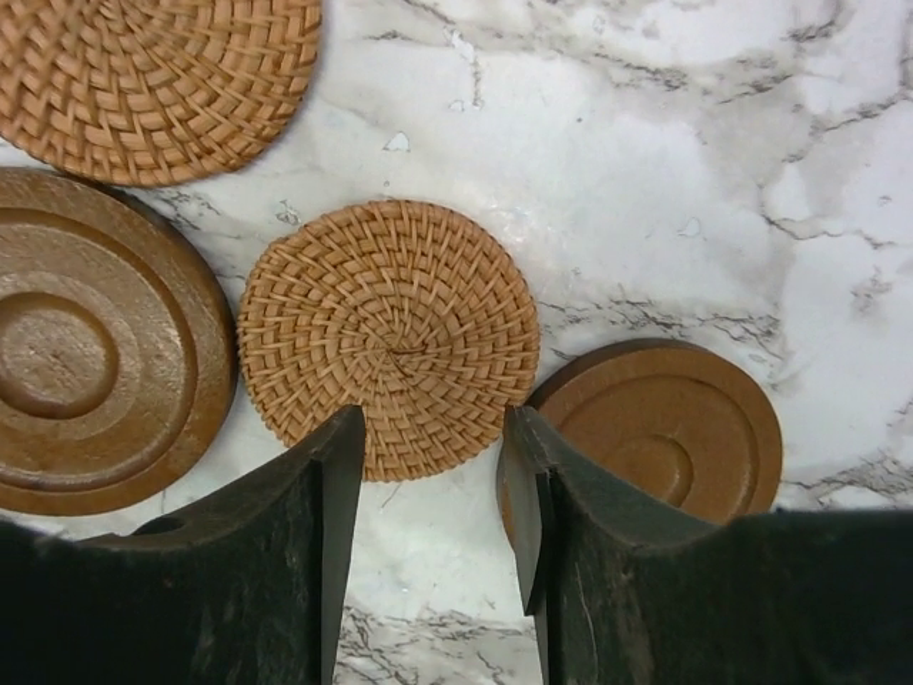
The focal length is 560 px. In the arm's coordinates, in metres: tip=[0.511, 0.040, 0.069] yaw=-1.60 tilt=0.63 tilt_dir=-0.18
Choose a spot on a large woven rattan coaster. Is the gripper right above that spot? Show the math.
Large woven rattan coaster: pixel (391, 307)
Going straight down, the gripper lands at: (422, 368)
Gap right in the picture ~ -0.010 m
Gap up in the picture ~ 0.022 m
Picture right, in the arm's axes = (cos(yaw), sin(yaw)) = (cos(-1.60), sin(-1.60)) = (-0.029, -1.000)
Picture up, in the arm's axes = (-sin(yaw), cos(yaw)) = (1.000, -0.029)
Move = gap right * picture right + gap up * picture up = -0.010 * (-0.029, -1.000) + 0.022 * (1.000, -0.029) = (0.022, 0.009) m
Goal = tip + move = (0.511, 0.040) + (0.022, 0.009) = (0.533, 0.049) m
Length of the move = sqrt(0.022**2 + 0.009**2) = 0.024 m
Lined up (within 0.02 m)? 0.024 >= 0.02, so no
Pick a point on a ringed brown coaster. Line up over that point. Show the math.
Ringed brown coaster: pixel (119, 356)
Going straight down, the gripper lands at: (422, 368)
Gap right in the picture ~ -0.095 m
Gap up in the picture ~ 0.008 m
Picture right, in the arm's axes = (cos(yaw), sin(yaw)) = (cos(-1.60), sin(-1.60)) = (-0.029, -1.000)
Picture up, in the arm's axes = (-sin(yaw), cos(yaw)) = (1.000, -0.029)
Move = gap right * picture right + gap up * picture up = -0.095 * (-0.029, -1.000) + 0.008 * (1.000, -0.029) = (0.011, 0.095) m
Goal = tip + move = (0.511, 0.040) + (0.011, 0.095) = (0.522, 0.135) m
Length of the move = sqrt(0.011**2 + 0.095**2) = 0.096 m
Already lined up (within 0.02 m)? 0.096 >= 0.02, so no
